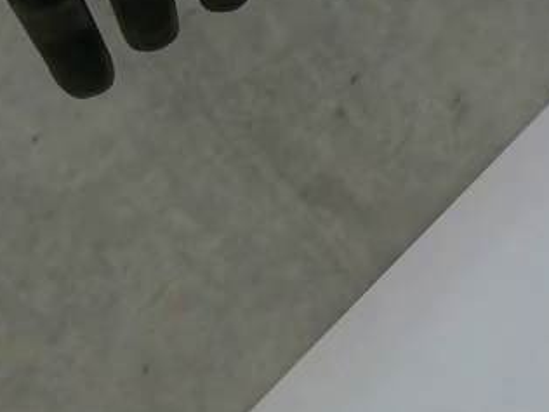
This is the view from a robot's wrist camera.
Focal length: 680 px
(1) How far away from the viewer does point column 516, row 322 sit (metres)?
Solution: 0.398
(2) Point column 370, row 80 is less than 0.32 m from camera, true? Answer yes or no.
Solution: no
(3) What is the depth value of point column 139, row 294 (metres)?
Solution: 0.641
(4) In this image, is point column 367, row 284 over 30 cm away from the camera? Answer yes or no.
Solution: yes
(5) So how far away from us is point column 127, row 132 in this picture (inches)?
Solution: 25.5
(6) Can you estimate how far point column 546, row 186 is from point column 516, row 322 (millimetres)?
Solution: 186
